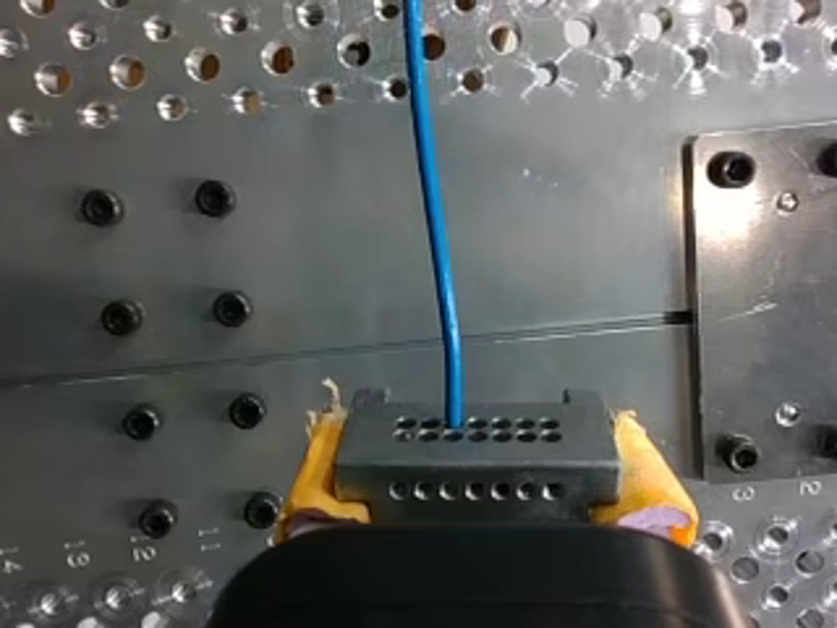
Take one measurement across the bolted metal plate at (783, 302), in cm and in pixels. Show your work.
True size ≈ 10.0 cm
Opposite edges: (780, 126), (780, 477)
Size in the image = 477 - 126 = 351 px
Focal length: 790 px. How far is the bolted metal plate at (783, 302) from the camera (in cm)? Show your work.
Depth = focal length × true size / size in the image = 790 × 10.0 / 351 = 22.5 cm
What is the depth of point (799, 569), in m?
0.243
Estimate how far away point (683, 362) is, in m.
0.229
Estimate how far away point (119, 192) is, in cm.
21.5
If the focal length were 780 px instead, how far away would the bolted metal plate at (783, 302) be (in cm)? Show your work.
Depth = focal length × true size / size in the image = 780 × 10.0 / 351 = 22.2 cm
